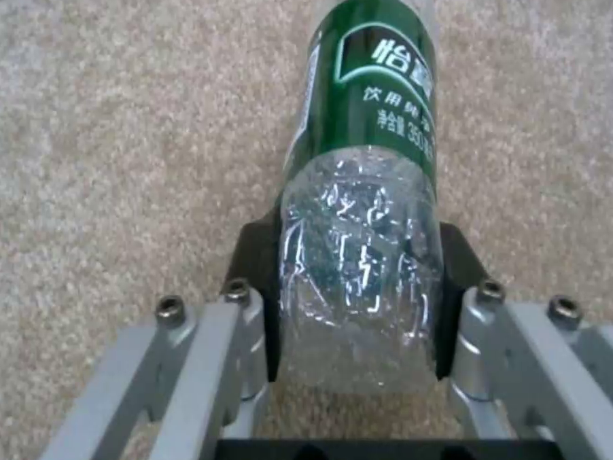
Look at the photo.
measured depth of the spot at pixel <63, 357>: 4.8 inches
distance camera to the spot at pixel <362, 179>: 3.8 inches
more distant: the spot at pixel <303, 249> or the spot at pixel <281, 134>: the spot at pixel <281, 134>
depth of the spot at pixel <416, 161>: 4.0 inches
depth at the spot at pixel <126, 31>: 7.0 inches
depth reading for the spot at pixel <19, 233>: 5.4 inches
